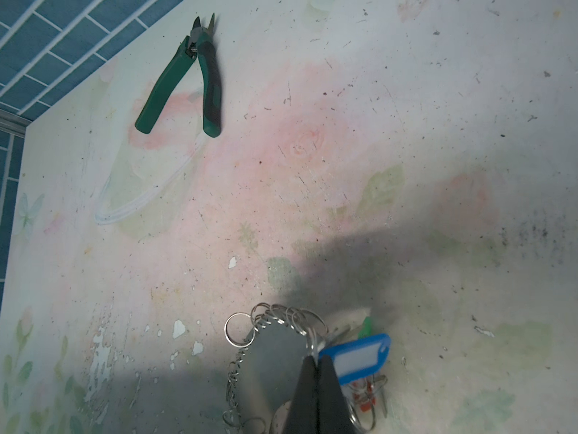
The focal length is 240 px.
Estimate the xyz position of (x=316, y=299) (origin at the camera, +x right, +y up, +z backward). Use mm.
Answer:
(26, -70, -217)

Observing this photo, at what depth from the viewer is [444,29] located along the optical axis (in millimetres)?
206

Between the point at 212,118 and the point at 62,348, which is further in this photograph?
the point at 62,348

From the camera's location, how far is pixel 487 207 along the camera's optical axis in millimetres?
165

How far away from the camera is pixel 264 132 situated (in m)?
0.28

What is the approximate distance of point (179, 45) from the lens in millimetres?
399

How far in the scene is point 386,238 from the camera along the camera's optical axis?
197mm

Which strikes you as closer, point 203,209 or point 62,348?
point 203,209

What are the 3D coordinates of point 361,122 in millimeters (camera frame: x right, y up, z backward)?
(69, 83, -228)

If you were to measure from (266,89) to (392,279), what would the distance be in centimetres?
23.9

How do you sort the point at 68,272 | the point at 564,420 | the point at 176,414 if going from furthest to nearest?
the point at 68,272 > the point at 176,414 > the point at 564,420

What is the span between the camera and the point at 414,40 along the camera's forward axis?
0.713 feet

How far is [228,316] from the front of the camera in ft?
0.85

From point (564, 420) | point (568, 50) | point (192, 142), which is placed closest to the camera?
point (564, 420)

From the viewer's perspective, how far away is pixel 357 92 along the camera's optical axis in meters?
0.24

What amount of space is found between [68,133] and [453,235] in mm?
663

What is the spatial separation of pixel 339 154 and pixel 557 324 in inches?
7.69

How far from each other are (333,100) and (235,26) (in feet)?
0.64

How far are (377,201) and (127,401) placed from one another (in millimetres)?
365

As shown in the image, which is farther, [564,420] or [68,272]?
[68,272]

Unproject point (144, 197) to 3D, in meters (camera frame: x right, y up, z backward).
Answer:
(-0.200, 0.025, -0.370)

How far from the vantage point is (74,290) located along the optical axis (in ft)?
1.35

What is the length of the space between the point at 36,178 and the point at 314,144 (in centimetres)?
61.4
